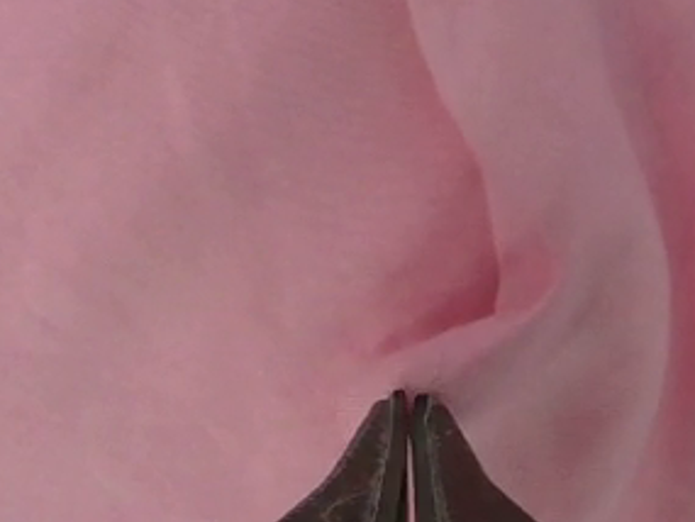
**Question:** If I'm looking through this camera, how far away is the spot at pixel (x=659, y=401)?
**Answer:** 17.1cm

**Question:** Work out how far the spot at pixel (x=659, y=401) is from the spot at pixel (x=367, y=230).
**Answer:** 6.2cm

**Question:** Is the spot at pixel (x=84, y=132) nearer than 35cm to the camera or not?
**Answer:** Yes

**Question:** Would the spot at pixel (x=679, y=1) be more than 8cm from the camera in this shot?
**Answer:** Yes

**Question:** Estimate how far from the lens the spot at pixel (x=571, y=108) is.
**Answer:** 15.7cm

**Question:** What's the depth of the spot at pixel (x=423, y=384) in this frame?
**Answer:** 16.7cm

